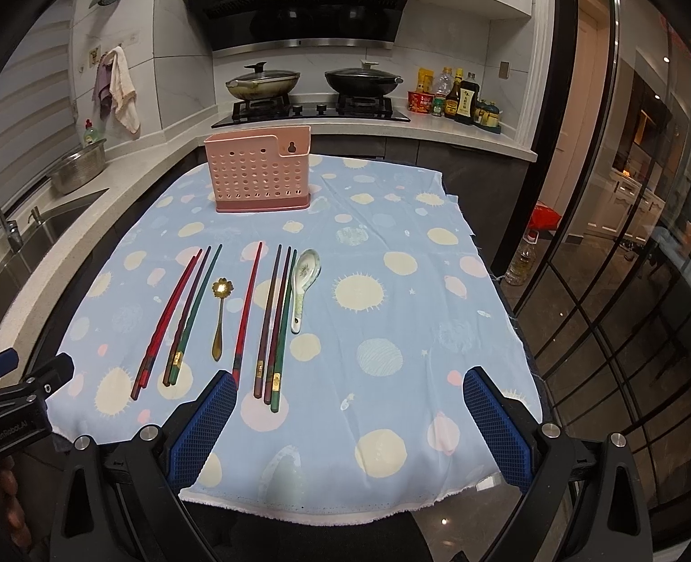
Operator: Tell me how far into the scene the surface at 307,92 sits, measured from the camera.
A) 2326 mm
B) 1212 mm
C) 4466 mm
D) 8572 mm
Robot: B) 1212 mm
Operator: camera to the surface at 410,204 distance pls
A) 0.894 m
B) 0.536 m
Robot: B) 0.536 m
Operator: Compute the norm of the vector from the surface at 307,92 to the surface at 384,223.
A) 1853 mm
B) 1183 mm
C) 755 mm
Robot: B) 1183 mm
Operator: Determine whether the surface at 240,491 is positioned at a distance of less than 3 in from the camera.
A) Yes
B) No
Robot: B) No
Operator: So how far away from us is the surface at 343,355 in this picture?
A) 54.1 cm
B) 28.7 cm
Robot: B) 28.7 cm
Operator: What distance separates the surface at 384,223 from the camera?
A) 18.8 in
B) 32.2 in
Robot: A) 18.8 in
